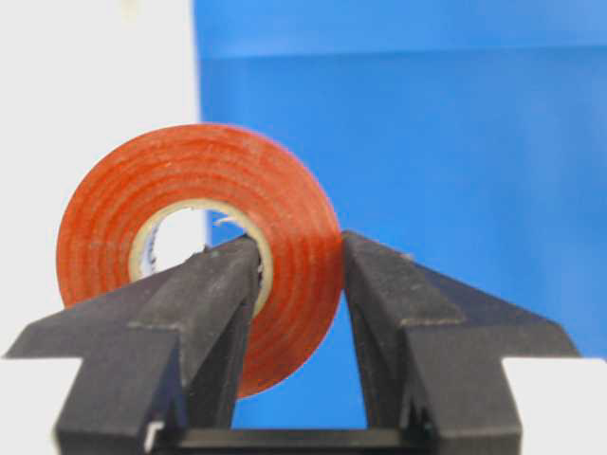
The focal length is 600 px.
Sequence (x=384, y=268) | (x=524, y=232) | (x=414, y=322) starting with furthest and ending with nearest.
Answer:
(x=524, y=232) → (x=384, y=268) → (x=414, y=322)

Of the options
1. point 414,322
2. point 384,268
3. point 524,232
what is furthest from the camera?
point 524,232

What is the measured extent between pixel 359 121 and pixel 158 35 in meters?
0.11

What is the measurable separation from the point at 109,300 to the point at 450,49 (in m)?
0.24

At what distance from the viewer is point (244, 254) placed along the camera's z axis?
138mm

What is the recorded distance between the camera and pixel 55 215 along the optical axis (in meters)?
0.29

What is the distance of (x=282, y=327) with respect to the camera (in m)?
0.15

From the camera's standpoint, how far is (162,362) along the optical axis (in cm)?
8.2

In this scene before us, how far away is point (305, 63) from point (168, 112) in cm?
7.2

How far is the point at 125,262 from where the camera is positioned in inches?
5.72

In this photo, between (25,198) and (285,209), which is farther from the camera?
(25,198)

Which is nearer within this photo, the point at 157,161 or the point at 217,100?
the point at 157,161

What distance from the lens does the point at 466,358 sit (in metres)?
0.08

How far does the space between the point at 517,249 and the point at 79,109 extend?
0.22 m

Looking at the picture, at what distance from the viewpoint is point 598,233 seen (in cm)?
28.7

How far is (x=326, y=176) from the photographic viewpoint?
293 millimetres

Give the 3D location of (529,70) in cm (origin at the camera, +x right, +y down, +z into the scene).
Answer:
(11.5, -7.4, 29.1)

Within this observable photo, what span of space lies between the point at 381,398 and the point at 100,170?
0.273ft

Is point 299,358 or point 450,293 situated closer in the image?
point 450,293

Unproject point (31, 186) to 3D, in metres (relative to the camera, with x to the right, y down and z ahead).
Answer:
(-0.128, -0.018, 0.295)

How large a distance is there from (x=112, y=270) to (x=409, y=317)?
0.08m

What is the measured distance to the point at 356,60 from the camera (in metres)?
0.30

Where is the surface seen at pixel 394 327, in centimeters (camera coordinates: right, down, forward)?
(1.6, 1.6, 9.5)
